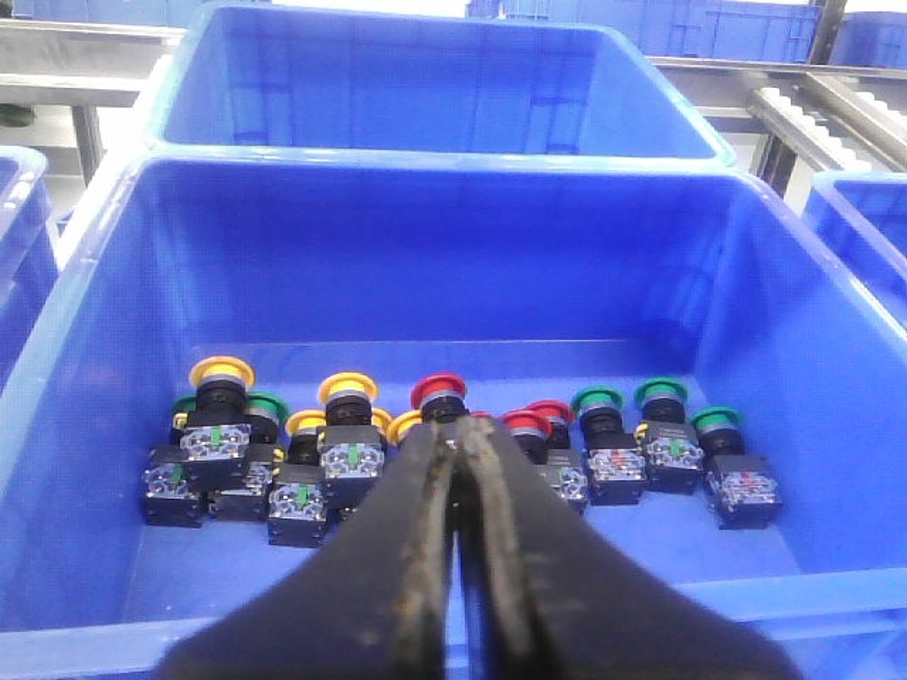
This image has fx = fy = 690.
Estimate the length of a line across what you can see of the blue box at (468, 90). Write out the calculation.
Physical span ≈ 43.0 cm
Edges: (170, 71), (691, 105)
Span in pixels = √((691 - 170)² + (105 - 71)²) = 522 px
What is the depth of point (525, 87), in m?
0.774
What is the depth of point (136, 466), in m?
0.403
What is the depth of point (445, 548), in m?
0.100
